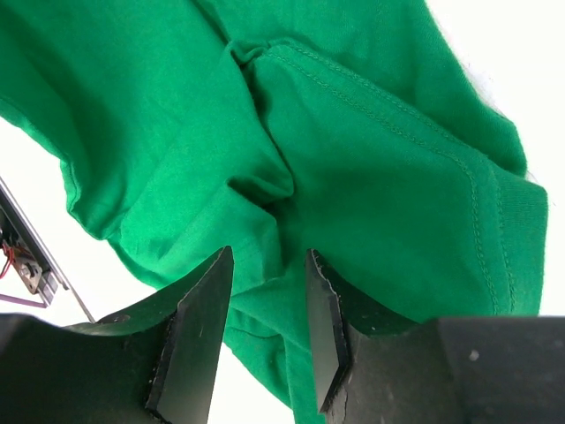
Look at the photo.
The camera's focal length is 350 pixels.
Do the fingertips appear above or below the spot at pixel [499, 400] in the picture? above
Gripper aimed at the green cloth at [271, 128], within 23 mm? no
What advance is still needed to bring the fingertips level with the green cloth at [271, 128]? 4.2 cm
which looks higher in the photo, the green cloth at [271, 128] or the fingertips the green cloth at [271, 128]
